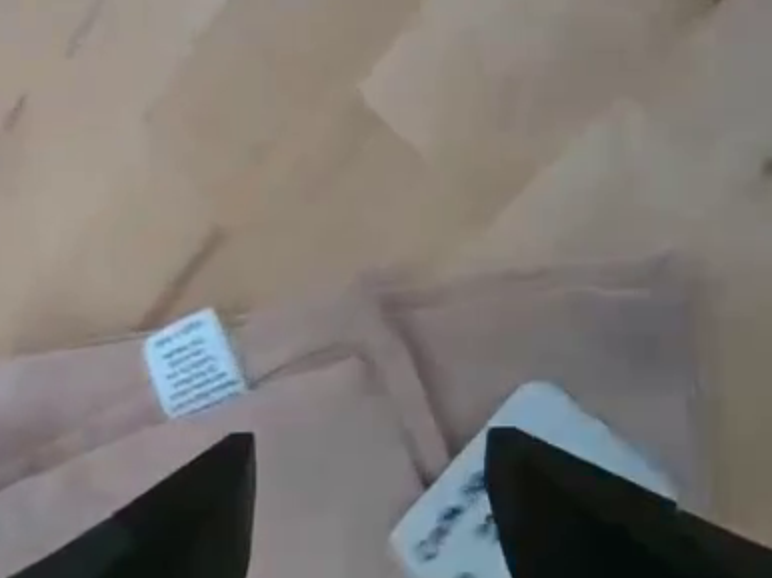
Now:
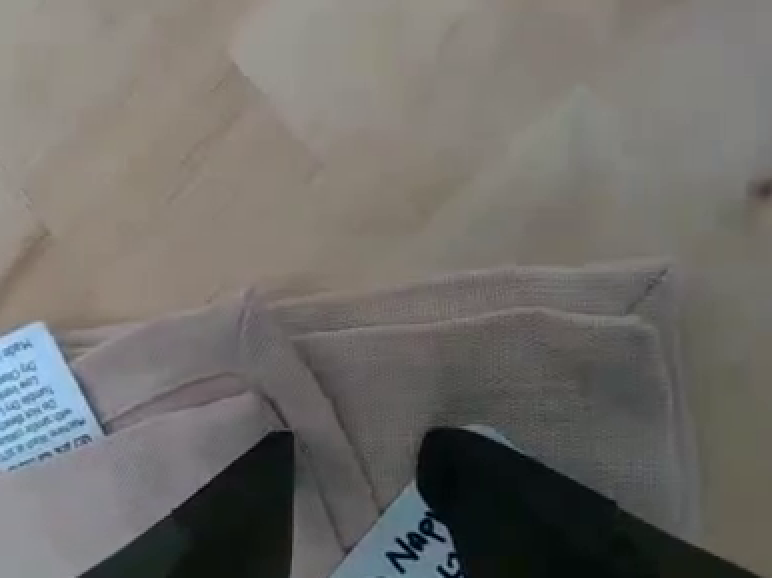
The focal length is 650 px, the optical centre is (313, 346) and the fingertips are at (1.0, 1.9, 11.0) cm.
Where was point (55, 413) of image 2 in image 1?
[215, 375]
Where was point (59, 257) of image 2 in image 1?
[229, 248]
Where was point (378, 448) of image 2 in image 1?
[454, 397]
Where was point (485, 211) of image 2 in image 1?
[549, 196]
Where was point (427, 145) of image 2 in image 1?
[505, 150]
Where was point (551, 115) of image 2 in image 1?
[599, 122]
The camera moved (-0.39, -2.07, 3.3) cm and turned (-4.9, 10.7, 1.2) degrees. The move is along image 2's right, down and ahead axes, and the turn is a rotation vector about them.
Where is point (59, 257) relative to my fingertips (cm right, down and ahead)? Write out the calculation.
In image 1: (229, 248)
Lens distortion: small
Corrected for the turn = (229, 248) rotated by (4.9, -10.7, -1.2) degrees = (96, 188)
Disparity in y = 188 - 257 = -69 px
Pixels from centre = 188 - 346 = -158 px
Depth = (focal length * move down - pixels from centre * move ahead) / disparity = (650 * (-2.07) - (-158) * 3.3) / (-69) = (-1345.5 - (-521.4)) / (-69) = -824.1 / (-69) = 11.9 cm
Right of the camera = (x - centre x) * depth / focal length = (59 - 313) * 11.9 / 650 = -4.7 cm
Down from the camera = (y - centre y) * depth / focal length = (257 - 346) * 11.9 / 650 = -1.6 cm
Offset = (right, down, depth) - fingertips = (-4.7, -1.6, 11.9) - (1.0, 1.9, 11.0) = (-5.7, -3.5, 0.9) cm
Between the fingers? no
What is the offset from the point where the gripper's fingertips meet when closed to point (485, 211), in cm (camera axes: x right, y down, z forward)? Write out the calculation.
In image 1: (549, 196)
Lens distortion: small
Corrected for the turn = (549, 196) rotated by (4.9, -10.7, -1.2) degrees = (419, 141)
Disparity in y = 141 - 211 = -70 px
Pixels from centre = 141 - 346 = -205 px
Depth = (focal length * move down - pixels from centre * move ahead) / disparity = (650 * (-2.07) - (-205) * 3.3) / (-70) = (-1345.5 - (-676.5)) / (-70) = -669 / (-70) = 9.6 cm
Right of the camera = (x - centre x) * depth / focal length = (485 - 313) * 9.6 / 650 = 2.5 cm
Down from the camera = (y - centre y) * depth / focal length = (211 - 346) * 9.6 / 650 = -2.0 cm
Offset = (right, down, depth) - fingertips = (2.5, -2.0, 9.6) - (1.0, 1.9, 11.0) = (1.5, -3.9, -1.4) cm
Between the fingers? no
